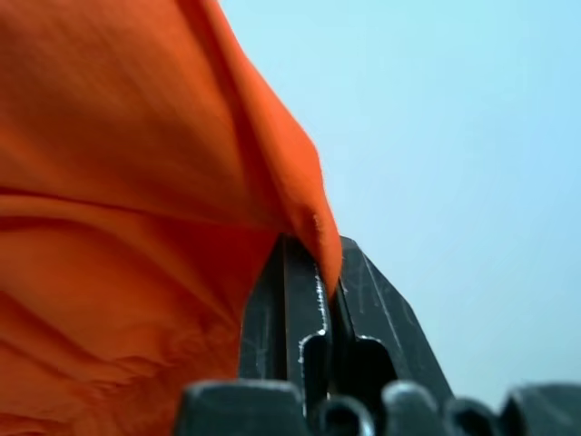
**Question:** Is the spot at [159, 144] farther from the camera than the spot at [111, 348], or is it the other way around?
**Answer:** Seen from the camera, of the spot at [159, 144] and the spot at [111, 348] the further one is the spot at [111, 348].

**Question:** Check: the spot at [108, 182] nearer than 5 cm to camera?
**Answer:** no

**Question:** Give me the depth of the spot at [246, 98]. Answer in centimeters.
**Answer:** The range from the camera to the spot at [246, 98] is 6.6 cm.

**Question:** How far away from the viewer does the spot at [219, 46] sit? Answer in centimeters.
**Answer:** The spot at [219, 46] is at a depth of 6.7 cm.

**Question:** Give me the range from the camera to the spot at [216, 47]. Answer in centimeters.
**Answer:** From the lens, the spot at [216, 47] is about 6.8 cm away.

